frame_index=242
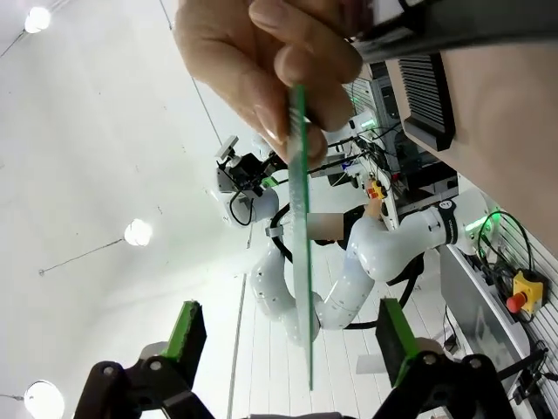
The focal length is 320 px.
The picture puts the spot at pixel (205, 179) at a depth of 5.07 meters.
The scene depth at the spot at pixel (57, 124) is 4.27 meters.
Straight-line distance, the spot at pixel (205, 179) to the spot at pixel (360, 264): 4.53 meters.
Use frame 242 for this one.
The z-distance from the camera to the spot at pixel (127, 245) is 5.57 meters.
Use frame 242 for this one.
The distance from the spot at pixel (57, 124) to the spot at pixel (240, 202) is 5.30 meters.
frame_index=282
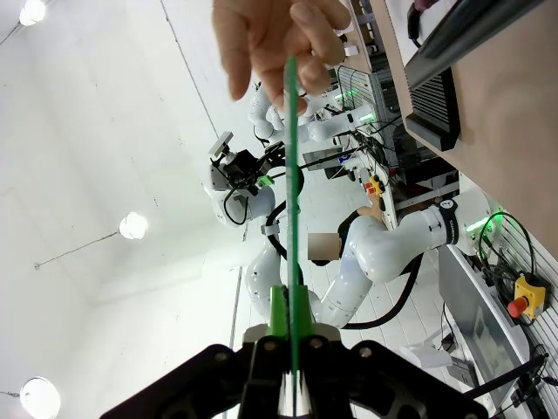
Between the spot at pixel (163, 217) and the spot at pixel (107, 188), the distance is 1.16 meters.
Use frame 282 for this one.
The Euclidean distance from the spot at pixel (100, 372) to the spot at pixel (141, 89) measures 4.01 meters.
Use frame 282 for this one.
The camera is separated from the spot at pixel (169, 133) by 4.62 meters.
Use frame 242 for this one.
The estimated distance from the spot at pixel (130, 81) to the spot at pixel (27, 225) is 2.67 meters.
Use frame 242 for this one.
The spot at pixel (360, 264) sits 0.83 meters from the camera.
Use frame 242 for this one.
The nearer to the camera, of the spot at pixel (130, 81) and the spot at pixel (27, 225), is the spot at pixel (27, 225).
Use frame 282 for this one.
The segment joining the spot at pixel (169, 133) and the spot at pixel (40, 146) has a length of 2.27 meters.
